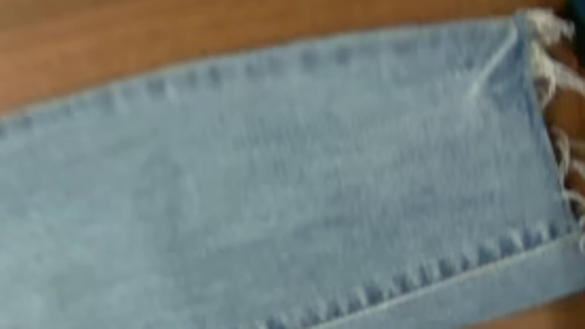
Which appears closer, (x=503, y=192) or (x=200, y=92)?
(x=503, y=192)

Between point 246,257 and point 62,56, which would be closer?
point 246,257

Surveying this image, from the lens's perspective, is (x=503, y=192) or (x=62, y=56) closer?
(x=503, y=192)

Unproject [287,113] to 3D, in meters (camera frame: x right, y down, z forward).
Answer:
(-0.003, -0.023, 0.325)

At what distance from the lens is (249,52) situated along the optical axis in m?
0.332

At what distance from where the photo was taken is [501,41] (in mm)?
322

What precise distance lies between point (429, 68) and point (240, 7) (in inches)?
3.64

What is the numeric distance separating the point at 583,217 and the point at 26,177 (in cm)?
25.5

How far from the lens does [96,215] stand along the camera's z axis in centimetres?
32.4

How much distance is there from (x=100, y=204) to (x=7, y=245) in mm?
53

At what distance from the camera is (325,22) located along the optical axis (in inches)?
13.04

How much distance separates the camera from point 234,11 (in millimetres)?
336

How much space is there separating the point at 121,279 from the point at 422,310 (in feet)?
0.452

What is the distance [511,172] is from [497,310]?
0.195 feet

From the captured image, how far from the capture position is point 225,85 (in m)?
0.330

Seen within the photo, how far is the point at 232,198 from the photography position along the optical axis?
0.320 m

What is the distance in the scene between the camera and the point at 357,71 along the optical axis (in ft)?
1.068

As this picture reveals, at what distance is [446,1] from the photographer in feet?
1.076

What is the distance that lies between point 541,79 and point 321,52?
9.6 centimetres

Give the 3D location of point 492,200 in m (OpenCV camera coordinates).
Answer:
(0.085, 0.016, 0.310)

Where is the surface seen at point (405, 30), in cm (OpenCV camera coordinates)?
(5.0, -6.0, 32.7)
